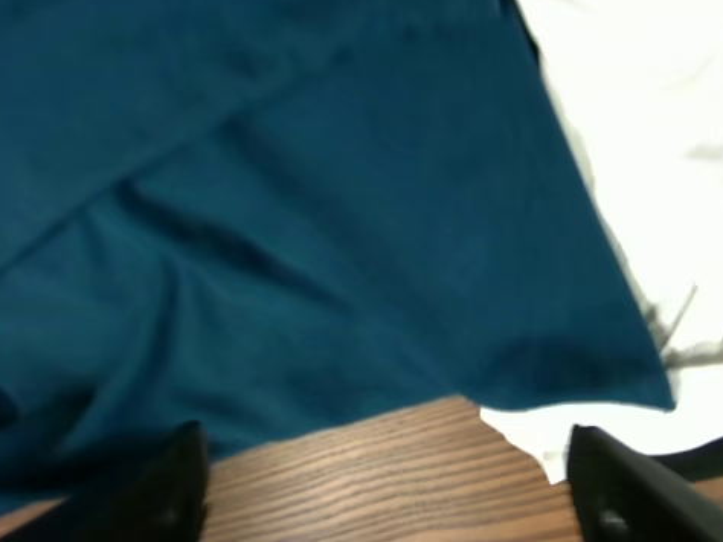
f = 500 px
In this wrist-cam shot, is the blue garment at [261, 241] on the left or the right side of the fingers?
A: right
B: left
B: left
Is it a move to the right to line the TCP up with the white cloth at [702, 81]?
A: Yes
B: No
A: Yes
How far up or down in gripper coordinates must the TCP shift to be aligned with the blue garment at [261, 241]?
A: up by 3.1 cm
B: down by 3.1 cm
B: down by 3.1 cm
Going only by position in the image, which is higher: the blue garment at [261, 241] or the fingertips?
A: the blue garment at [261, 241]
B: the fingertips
A: the blue garment at [261, 241]
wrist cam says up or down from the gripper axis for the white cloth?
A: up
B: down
A: up
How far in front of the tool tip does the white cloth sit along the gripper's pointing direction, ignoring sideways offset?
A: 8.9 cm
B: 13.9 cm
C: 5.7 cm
B: 13.9 cm
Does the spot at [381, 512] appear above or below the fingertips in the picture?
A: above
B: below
B: below
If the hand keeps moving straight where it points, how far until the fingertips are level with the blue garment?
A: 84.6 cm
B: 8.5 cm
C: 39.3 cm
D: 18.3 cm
D: 18.3 cm
